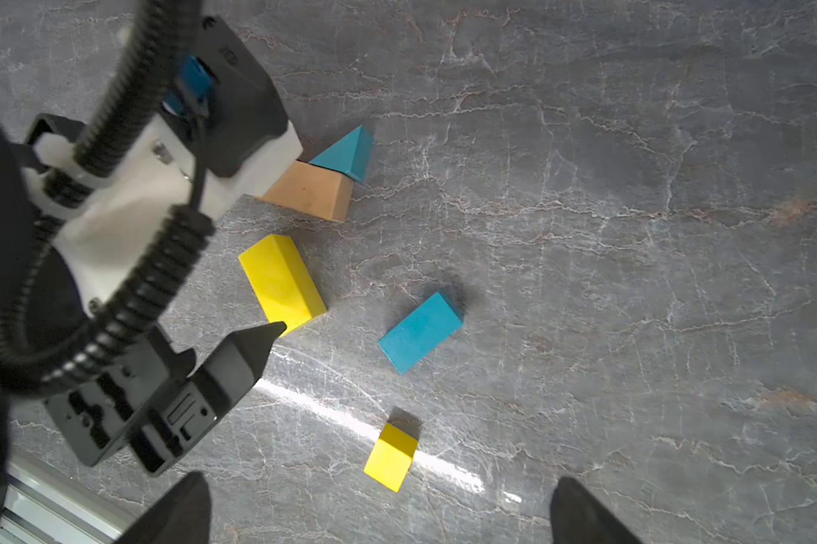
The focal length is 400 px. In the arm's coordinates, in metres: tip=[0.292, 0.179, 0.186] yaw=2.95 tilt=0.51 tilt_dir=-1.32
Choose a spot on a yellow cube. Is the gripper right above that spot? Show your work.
Yellow cube: at (390, 458)
Where the gripper would land: (436, 353)
Gap right in the image ≈ -0.027 m
Gap up in the image ≈ -0.060 m
Image right, in the arm's axes = (cos(yaw), sin(yaw)) = (cos(2.95), sin(2.95)) = (-0.982, 0.190)
Image up, in the arm's axes = (-sin(yaw), cos(yaw)) = (-0.190, -0.982)
Move = gap right × image right + gap up × image up = -0.027 × (-0.982, 0.190) + (-0.060) × (-0.190, -0.982) = (0.038, 0.054) m
New position = tip + move = (0.292, 0.179) + (0.038, 0.054) = (0.330, 0.233) m
Length of the move = √(0.038² + 0.054²) = 0.066 m
Lined up (within 0.02 m)? 0.066 ≥ 0.02, so no
